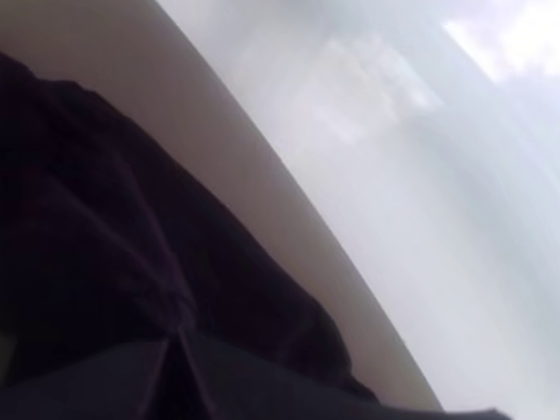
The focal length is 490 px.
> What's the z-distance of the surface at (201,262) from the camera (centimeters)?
Approx. 45.8 centimeters
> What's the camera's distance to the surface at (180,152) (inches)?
Approx. 22.3 inches
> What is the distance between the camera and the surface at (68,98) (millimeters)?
Approx. 490 millimeters
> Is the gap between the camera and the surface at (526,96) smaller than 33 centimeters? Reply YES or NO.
NO
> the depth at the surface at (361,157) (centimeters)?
Approx. 68.9 centimeters
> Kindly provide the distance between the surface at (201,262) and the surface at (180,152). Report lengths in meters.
Approx. 0.167 meters
